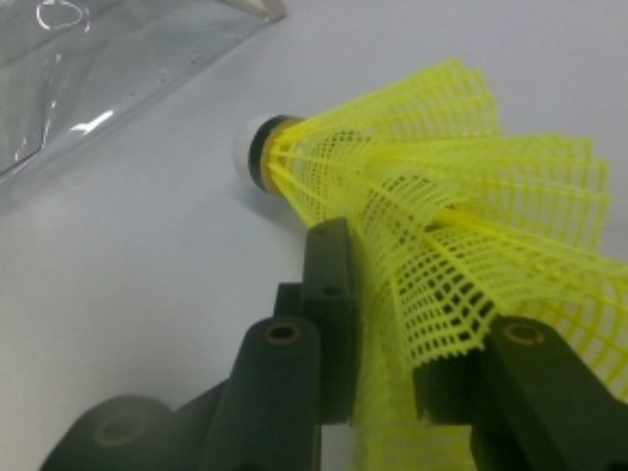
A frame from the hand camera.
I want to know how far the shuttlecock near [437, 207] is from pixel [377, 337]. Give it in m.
0.030 meters
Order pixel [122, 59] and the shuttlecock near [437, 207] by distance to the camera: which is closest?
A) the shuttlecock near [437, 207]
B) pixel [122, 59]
A
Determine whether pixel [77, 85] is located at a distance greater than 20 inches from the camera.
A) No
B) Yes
A
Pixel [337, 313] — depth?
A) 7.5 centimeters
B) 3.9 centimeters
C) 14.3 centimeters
A
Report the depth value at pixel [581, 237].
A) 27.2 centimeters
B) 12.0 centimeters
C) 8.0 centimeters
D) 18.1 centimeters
B
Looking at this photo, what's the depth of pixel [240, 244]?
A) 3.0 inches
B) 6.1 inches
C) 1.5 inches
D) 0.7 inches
B
